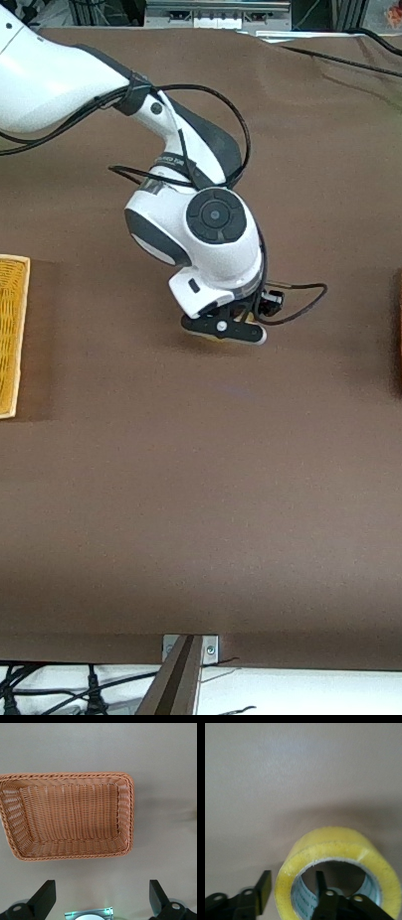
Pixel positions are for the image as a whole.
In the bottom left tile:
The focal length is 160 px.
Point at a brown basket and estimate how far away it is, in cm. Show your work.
Pixel: (130, 817)
Endpoints: (0, 817), (133, 815)
Size in the image = √((133 - 0)² + (817 - 815)²) = 133 px
Actual size ≈ 34.2 cm
Distance from the camera = focal length · actual size / size in the image = 160 · 34.2 / 133 = 41.1 cm
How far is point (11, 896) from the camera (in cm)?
56.9
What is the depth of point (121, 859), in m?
0.553
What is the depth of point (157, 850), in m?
0.553
